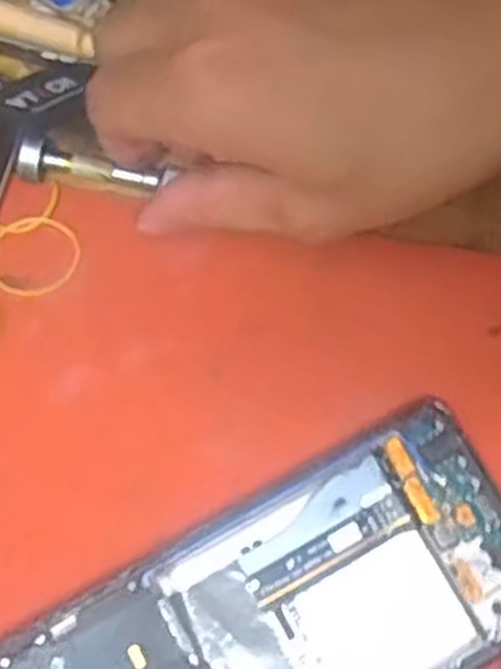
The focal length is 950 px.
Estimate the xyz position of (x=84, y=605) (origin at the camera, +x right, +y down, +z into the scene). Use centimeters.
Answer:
(-4.9, 8.0, 28.1)

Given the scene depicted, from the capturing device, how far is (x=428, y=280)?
314mm

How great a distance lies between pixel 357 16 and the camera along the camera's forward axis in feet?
0.781

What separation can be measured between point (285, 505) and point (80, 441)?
0.219 ft

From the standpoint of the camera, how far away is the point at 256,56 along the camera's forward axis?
0.235 m

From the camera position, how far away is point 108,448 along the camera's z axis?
0.298m

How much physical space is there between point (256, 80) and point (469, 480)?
5.47 inches

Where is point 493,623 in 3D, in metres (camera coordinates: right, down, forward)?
(0.071, 0.084, 0.284)

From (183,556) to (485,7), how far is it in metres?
0.176

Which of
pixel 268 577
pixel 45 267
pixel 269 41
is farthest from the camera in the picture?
pixel 45 267

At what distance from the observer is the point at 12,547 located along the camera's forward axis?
0.946ft

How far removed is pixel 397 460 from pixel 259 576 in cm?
5.5

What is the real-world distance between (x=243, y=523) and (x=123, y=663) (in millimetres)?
53

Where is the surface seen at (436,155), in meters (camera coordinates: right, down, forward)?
(0.048, -0.046, 0.245)

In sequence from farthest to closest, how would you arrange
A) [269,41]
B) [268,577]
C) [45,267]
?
[45,267] > [268,577] > [269,41]

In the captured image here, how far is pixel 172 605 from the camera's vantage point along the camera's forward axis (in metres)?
0.280

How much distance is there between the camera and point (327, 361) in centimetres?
30.8

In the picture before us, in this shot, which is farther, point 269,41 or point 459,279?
point 459,279

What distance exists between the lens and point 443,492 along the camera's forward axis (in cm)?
29.1

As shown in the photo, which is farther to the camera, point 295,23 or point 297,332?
point 297,332

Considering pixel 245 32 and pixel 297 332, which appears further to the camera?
pixel 297 332

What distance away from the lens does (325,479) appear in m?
0.289

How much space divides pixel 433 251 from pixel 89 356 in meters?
0.118
